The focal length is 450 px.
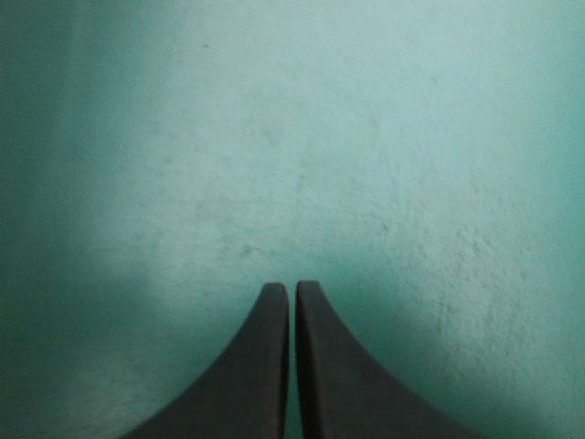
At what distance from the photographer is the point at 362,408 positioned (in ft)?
0.212

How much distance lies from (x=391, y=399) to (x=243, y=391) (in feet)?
0.073

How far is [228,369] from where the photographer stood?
0.077 meters

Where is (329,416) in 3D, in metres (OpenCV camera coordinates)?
(0.006, 0.030, 0.063)

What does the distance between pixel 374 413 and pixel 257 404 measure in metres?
0.017

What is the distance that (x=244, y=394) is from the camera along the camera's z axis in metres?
0.069

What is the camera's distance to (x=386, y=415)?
63 mm

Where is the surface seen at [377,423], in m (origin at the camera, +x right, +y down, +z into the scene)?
(0.012, 0.030, 0.060)

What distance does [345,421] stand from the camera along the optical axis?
61 millimetres

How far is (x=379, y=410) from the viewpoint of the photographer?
0.064 metres

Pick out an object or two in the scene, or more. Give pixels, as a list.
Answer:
- teal-green cover (366, 136)

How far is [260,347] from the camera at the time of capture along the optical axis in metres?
0.084

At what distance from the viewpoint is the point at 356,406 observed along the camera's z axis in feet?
0.214
